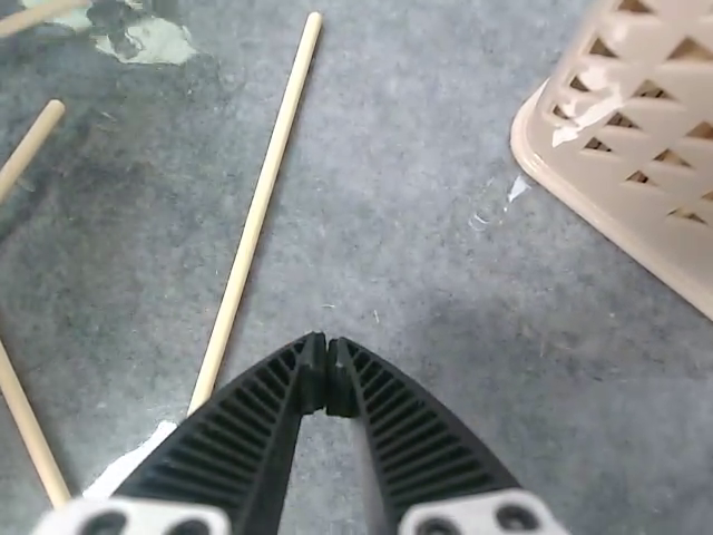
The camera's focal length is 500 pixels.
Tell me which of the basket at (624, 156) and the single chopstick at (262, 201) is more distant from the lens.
single chopstick
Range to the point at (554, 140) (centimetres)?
16.4
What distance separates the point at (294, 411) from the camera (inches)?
4.3
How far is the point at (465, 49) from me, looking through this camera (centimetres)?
19.7
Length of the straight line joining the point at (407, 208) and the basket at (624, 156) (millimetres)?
73
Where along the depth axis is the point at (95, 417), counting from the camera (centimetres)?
17.7
